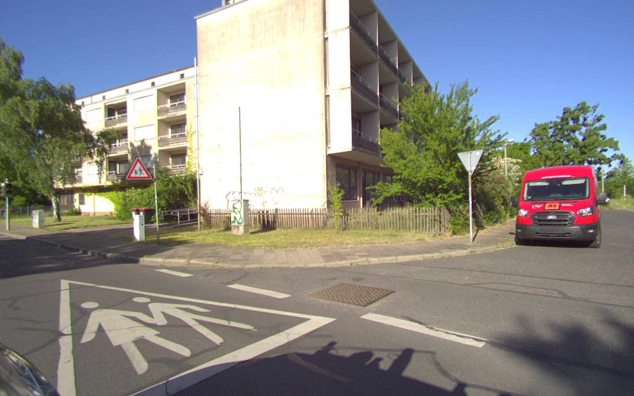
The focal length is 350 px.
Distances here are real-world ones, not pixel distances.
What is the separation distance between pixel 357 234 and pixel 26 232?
786 inches

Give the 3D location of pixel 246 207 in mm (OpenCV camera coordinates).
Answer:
(-2728, 376, 13550)

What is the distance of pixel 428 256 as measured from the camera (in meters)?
9.22

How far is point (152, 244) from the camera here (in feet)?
40.4

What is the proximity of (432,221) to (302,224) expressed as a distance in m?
5.17

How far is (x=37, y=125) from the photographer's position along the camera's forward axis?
24.1 metres

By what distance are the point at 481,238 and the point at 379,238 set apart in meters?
3.73

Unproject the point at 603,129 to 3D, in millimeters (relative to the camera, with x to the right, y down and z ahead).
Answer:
(30460, -7115, 38215)

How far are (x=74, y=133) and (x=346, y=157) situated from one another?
2226cm

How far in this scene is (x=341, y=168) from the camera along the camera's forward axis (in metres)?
18.7

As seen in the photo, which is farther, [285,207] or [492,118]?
[285,207]

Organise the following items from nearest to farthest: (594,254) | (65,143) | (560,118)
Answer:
(594,254) → (65,143) → (560,118)

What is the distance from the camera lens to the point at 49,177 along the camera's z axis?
2430cm

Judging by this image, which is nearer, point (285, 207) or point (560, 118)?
point (285, 207)

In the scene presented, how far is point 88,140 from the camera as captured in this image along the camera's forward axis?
26.8 meters

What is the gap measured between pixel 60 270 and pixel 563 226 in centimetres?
1287

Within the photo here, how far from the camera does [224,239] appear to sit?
41.7 ft

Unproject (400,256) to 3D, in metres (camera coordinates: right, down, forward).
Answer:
(2.14, 1.46, 9.06)

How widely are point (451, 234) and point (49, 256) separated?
13365 millimetres

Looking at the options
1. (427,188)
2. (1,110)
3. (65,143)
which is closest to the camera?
(427,188)

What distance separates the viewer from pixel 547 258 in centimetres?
828

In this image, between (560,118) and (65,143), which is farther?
(560,118)

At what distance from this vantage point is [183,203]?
28.3 metres
